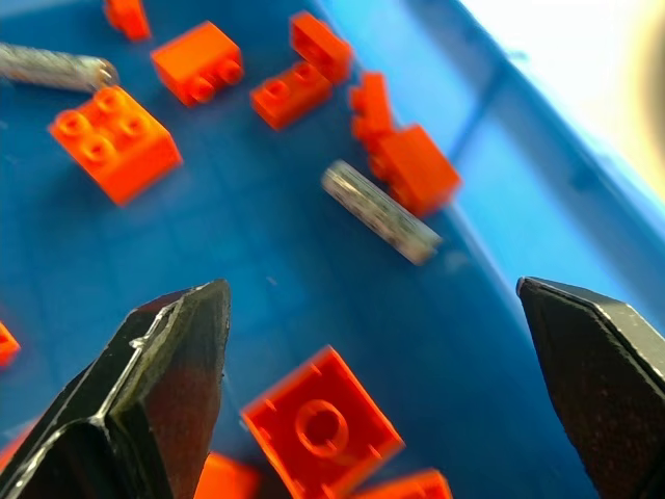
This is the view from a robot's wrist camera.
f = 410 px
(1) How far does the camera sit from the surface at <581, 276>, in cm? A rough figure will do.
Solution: 12 centimetres
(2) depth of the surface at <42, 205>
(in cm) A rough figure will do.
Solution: 15 centimetres
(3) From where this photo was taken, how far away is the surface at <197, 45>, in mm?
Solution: 168 millimetres
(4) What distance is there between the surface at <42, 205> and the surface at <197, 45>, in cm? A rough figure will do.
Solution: 9 centimetres
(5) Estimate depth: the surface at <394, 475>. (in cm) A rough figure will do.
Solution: 12 centimetres
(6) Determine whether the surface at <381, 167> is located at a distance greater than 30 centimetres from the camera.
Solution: No
